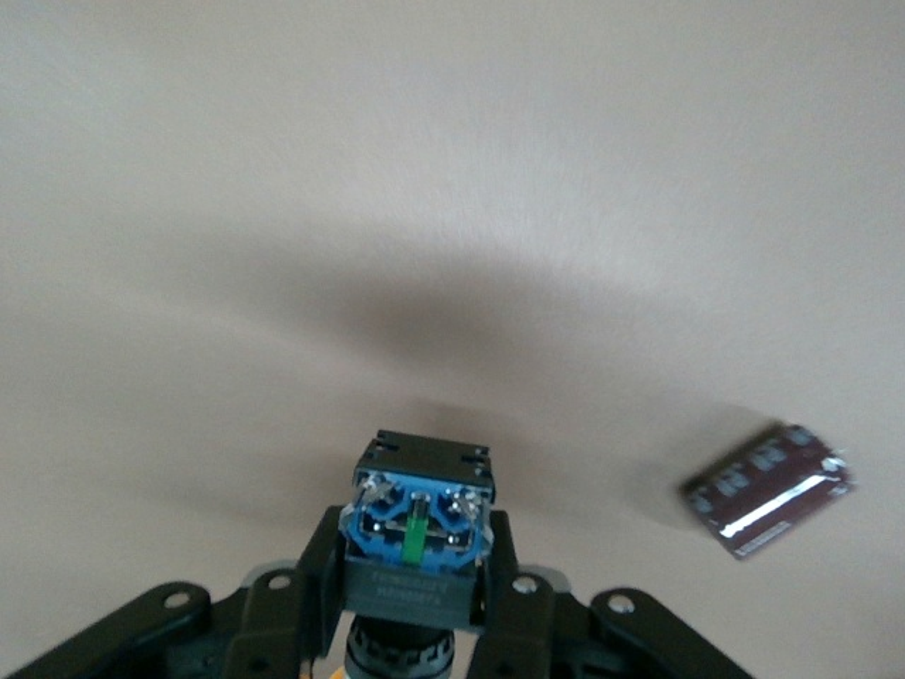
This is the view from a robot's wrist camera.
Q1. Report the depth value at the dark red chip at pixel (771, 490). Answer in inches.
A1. The dark red chip at pixel (771, 490) sits about 8.0 in away.

